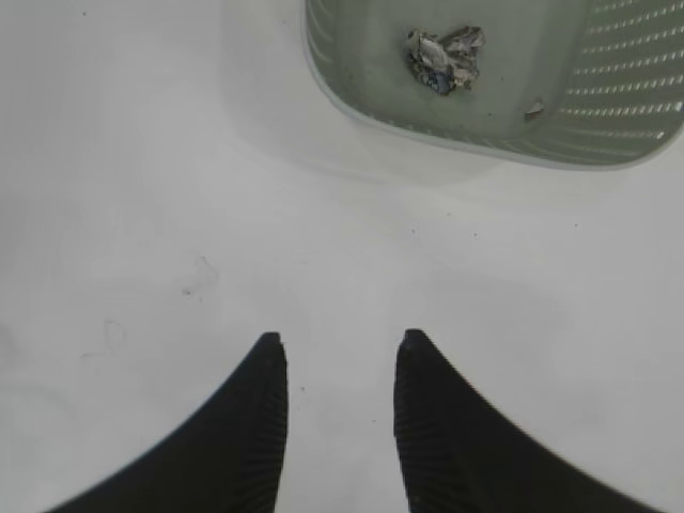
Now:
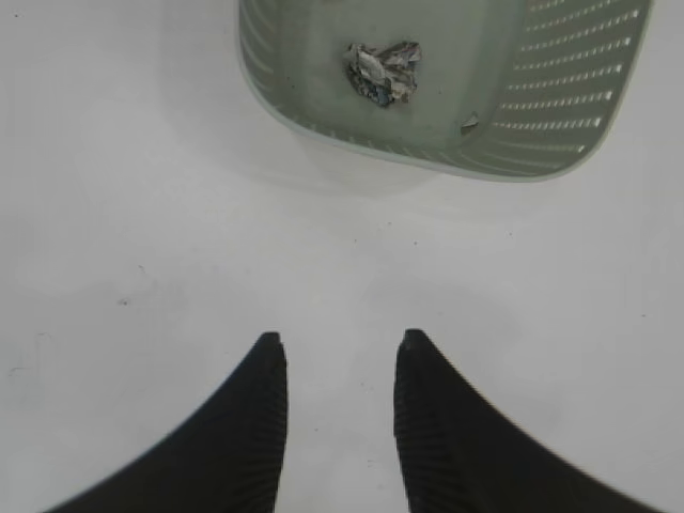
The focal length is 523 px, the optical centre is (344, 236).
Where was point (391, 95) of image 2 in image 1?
[453, 82]
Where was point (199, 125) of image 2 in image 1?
[258, 117]
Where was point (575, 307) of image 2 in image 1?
[644, 302]
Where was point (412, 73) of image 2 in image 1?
[474, 59]
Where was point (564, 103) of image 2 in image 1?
[640, 87]
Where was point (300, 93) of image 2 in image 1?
[359, 83]
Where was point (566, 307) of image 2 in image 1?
[635, 302]
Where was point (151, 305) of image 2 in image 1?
[212, 293]
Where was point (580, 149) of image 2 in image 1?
[660, 135]
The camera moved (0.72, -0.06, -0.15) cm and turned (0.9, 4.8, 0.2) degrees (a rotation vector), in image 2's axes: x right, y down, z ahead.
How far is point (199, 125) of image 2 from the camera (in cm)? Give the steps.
Same point in image 1: (258, 117)
Lens distortion: small
Corrected for the turn = (258, 117) rotated by (-0.9, -4.8, -0.2) degrees = (212, 124)
Shift in x = 212 - 199 = 13 px
Pixels from centre = 212 - 344 = -132 px
Depth = (focal length × move right - pixels from centre × move ahead) / shift = (523 × 0.72 - (-132) × (-0.15)) / 13 = (376.56 - 19.8) / 13 = 356.76 / 13 = 27.4 cm
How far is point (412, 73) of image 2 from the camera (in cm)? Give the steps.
Same point in image 1: (474, 59)
Lens distortion: small
Corrected for the turn = (474, 59) rotated by (-0.9, -4.8, -0.2) degrees = (427, 71)
Shift in x = 427 - 412 = 15 px
Pixels from centre = 427 - 344 = 83 px
Depth = (focal length × move right - pixels from centre × move ahead) / shift = (523 × 0.72 - 83 × (-0.15)) / 15 = (376.56 - (-12.45)) / 15 = 389.01 / 15 = 25.9 cm
